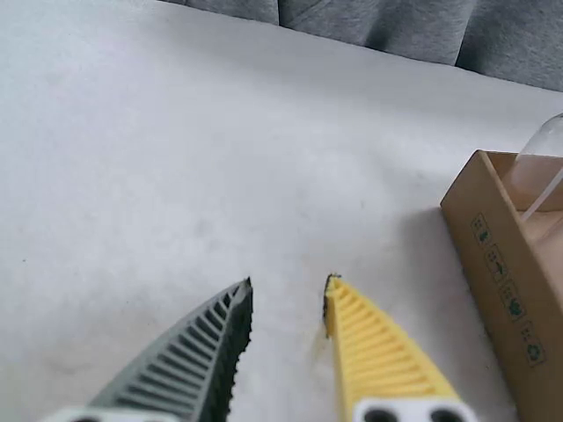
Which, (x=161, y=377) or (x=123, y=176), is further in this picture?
(x=123, y=176)

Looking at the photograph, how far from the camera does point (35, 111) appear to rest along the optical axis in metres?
0.243

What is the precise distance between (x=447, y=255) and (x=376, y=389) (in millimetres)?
167

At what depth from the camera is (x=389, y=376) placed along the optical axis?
101 mm

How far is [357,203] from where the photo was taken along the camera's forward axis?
0.823 feet

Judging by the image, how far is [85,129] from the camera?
0.241m

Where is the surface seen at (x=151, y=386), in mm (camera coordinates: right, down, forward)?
(-27, 39, 87)

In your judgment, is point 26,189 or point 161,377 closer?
point 161,377

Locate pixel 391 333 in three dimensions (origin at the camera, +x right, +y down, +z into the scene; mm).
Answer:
(34, 36, 117)

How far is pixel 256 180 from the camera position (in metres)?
0.245

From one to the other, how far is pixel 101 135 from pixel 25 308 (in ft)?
0.357

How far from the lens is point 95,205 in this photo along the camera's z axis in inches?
8.34

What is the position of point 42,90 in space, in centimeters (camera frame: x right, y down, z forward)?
(-14.8, -7.6, 25.4)

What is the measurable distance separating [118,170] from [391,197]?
16.9 cm

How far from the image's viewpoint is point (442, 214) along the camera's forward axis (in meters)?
0.263

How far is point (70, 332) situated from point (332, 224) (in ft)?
0.477

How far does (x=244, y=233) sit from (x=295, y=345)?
66mm

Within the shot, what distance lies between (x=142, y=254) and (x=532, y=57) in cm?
41.8

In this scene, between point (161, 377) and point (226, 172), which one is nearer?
point (161, 377)

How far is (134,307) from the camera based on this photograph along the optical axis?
18.7 cm

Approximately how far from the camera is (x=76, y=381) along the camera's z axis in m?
0.165
